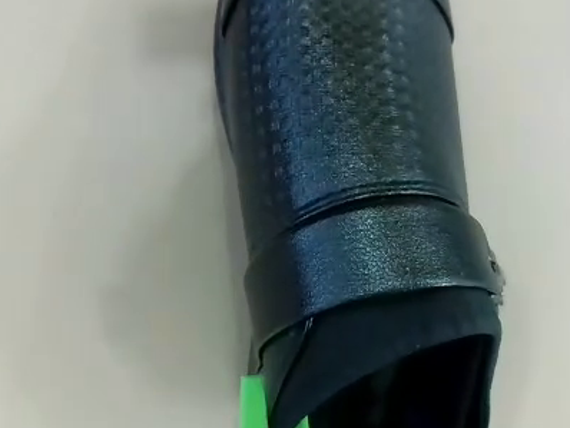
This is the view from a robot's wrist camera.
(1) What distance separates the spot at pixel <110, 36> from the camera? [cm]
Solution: 18.3
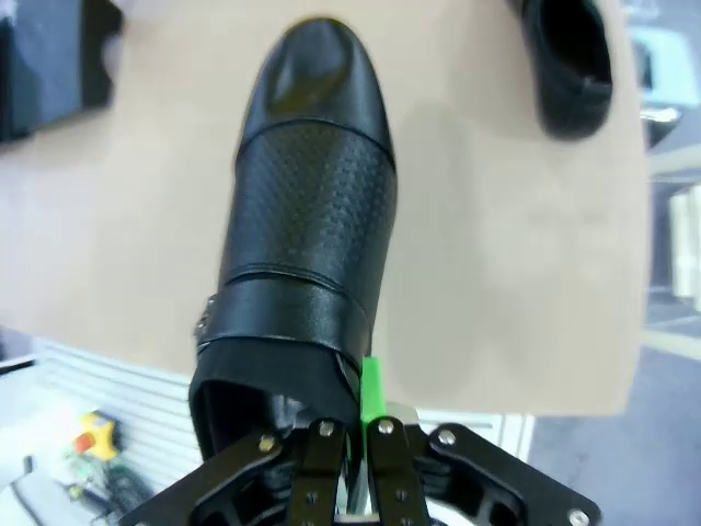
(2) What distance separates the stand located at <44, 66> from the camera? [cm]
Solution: 40.0
